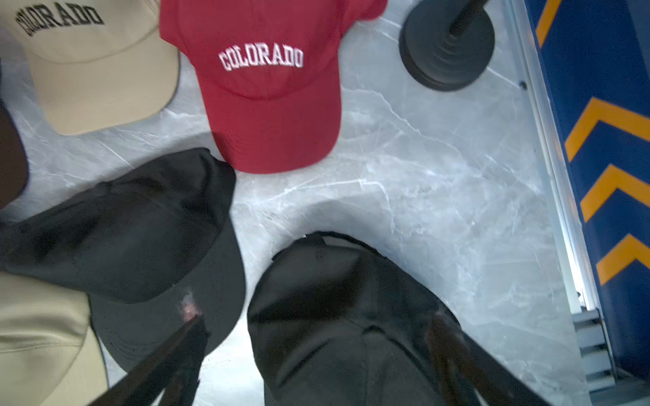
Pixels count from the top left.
If this photo were flipped horizontally, left to right, would the plain black fabric cap near 339,310 be on the left or right side of the black brim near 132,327?
left

If you covered the half of the photo that does show the black disc, which half would stay visible, right or left?
left

Would it be a mistake to say the black disc is farther from the camera than the plain black fabric cap near 339,310?
no

First claim: the beige cap near 102,62 is nearer the camera than the plain black fabric cap near 339,310. Second claim: the plain black fabric cap near 339,310 is nearer the camera than the beige cap near 102,62. Which is false, the first claim or the second claim?
the first claim

In a left-to-right mirrored copy of this picture, which half holds the black brim: right or left?
right

A tool is carried from the beige cap near 102,62 straight over to the black disc. Does it head right or left in the picture?
right

